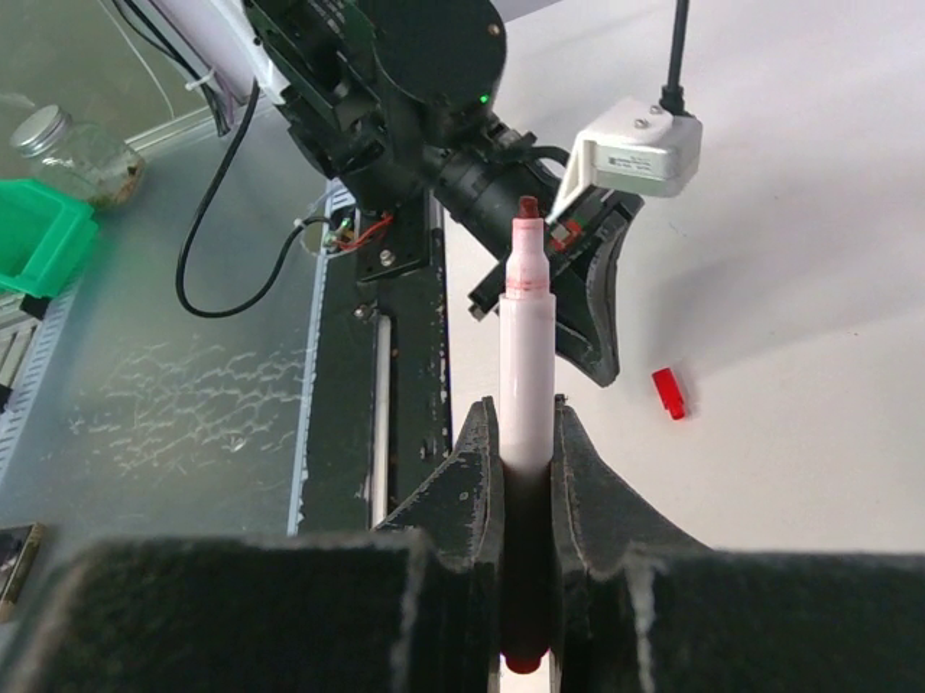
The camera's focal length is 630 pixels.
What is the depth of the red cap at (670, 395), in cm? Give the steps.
Actual span ≈ 3.3 cm
Endpoints: (660, 369), (680, 417)
Span in pixels = √((680 - 660)² + (417 - 369)²) = 52 px
Depth = focal length · actual span / span in pixels = 630 · 3.3 / 52 = 40.0 cm
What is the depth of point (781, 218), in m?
0.451
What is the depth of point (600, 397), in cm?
42.5
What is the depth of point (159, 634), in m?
0.032
